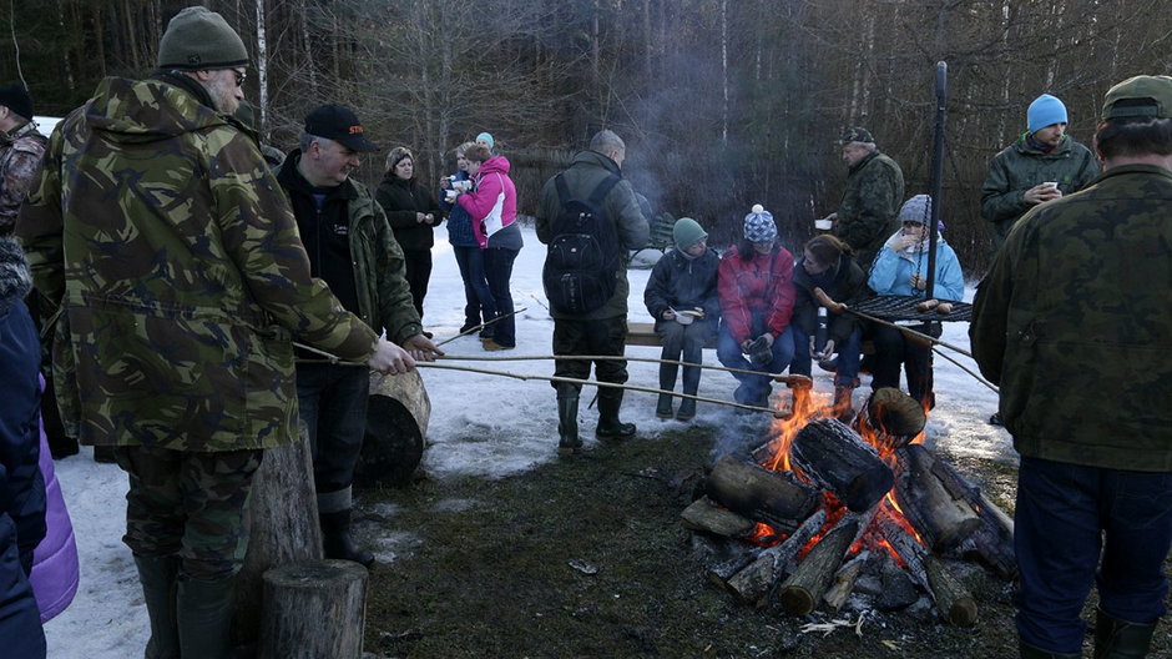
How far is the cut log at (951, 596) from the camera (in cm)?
362.5
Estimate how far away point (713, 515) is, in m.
4.305
